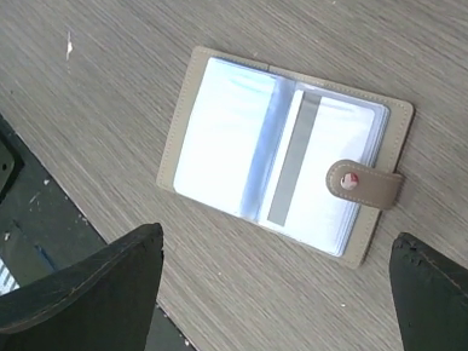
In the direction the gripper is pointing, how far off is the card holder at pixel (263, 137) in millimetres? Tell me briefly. 136mm ahead.
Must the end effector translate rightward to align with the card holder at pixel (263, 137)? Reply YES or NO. NO
